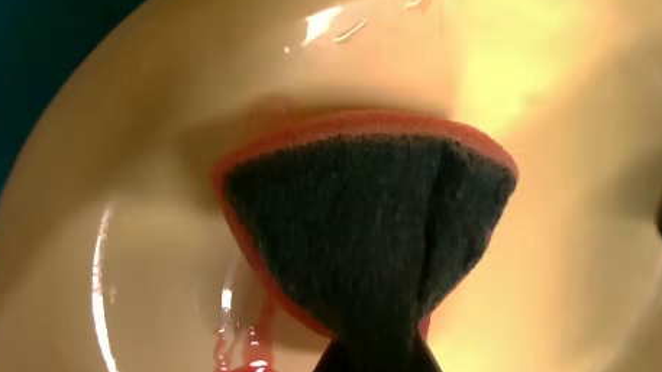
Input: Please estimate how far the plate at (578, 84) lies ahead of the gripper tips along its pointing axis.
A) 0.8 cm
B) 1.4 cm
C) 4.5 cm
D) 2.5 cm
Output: C) 4.5 cm
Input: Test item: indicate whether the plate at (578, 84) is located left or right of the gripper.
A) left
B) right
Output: B) right
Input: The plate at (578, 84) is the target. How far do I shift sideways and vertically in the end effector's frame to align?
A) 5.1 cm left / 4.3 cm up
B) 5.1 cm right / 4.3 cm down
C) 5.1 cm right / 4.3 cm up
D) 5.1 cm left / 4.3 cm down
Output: C) 5.1 cm right / 4.3 cm up
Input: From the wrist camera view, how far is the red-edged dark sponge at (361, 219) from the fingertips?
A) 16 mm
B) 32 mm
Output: B) 32 mm
